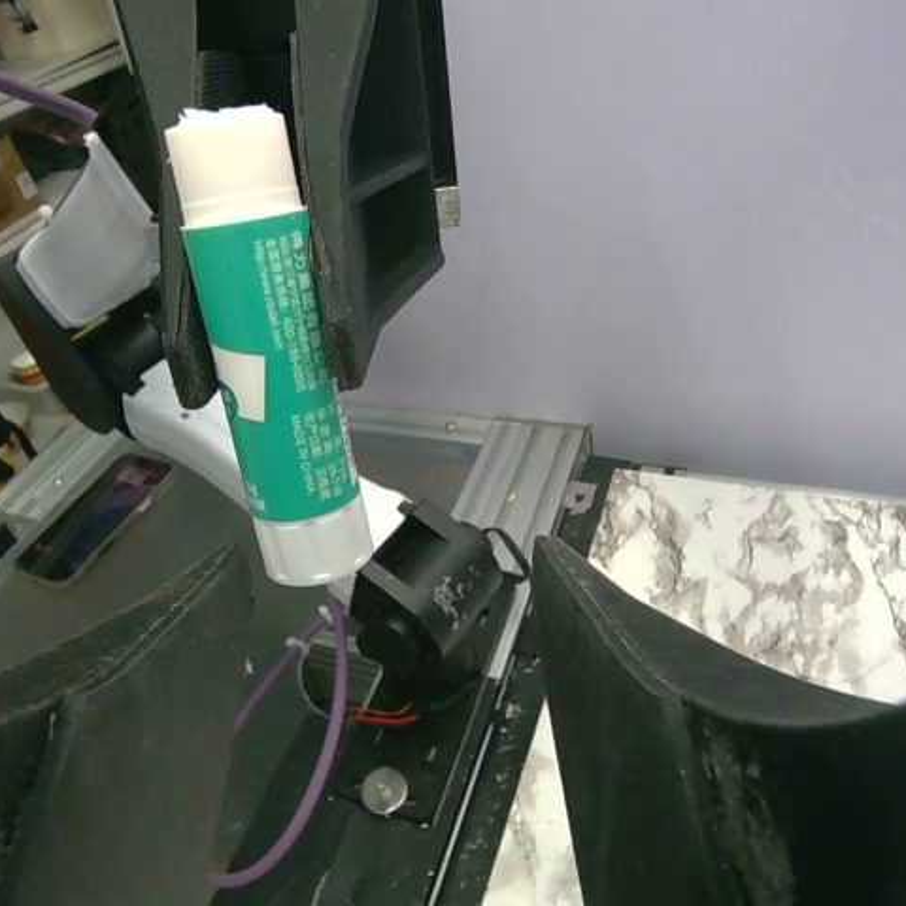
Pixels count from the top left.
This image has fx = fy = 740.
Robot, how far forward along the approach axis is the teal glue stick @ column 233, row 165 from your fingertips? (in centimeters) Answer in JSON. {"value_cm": 1.4}
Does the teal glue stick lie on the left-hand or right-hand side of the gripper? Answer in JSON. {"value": "left"}
